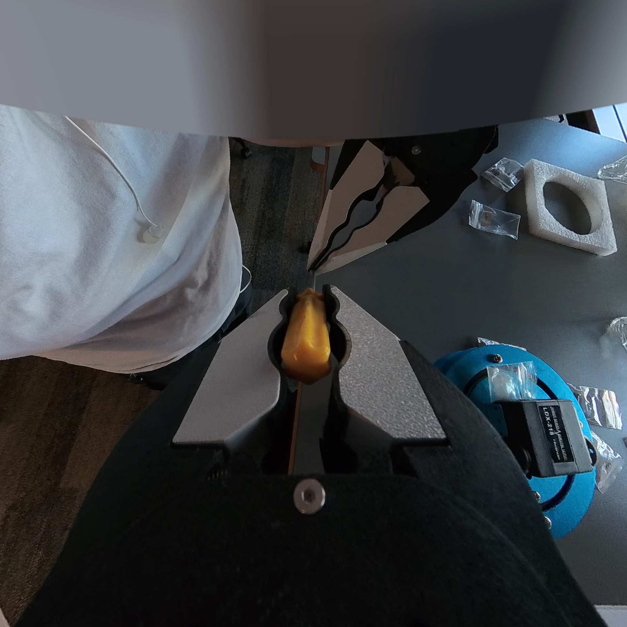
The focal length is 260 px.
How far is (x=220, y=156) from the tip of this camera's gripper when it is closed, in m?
0.23

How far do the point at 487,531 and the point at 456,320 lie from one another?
268 mm

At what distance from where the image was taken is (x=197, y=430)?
66mm

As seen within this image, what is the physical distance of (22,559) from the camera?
99.9 centimetres

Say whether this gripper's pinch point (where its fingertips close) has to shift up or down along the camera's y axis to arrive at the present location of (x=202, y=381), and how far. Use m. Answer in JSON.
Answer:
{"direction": "down", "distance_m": 0.034}

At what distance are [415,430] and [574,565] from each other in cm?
32.4

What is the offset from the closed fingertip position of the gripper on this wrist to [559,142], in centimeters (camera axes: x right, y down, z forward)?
(38.5, -25.2, 25.6)

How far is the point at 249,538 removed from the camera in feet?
0.15

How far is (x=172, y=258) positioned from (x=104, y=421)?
1.31 meters

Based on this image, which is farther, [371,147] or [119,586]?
[371,147]

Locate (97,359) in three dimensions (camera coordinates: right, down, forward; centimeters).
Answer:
(-28.9, 6.2, 35.2)

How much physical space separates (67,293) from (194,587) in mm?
240

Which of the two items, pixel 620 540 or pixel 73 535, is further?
pixel 620 540

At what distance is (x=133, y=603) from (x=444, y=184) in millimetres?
230

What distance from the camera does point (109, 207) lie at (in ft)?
0.66

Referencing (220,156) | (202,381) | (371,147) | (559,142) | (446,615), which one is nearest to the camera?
(446,615)

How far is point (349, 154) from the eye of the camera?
19.1 cm

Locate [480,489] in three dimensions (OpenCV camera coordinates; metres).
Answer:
(0.035, 0.037, 0.055)

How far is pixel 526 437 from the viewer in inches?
5.98

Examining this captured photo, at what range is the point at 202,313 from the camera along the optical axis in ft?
1.20

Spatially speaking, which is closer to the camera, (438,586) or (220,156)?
(438,586)

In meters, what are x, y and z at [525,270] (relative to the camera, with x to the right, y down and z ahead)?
(0.258, -0.052, 0.320)

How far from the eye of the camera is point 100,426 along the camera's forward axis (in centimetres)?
116.9

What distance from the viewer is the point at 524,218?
346mm

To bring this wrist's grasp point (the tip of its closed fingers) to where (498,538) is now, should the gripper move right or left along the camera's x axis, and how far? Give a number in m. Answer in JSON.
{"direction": "right", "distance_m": 0.033}

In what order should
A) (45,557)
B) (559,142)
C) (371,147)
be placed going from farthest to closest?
(45,557)
(559,142)
(371,147)

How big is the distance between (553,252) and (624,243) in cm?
13.0
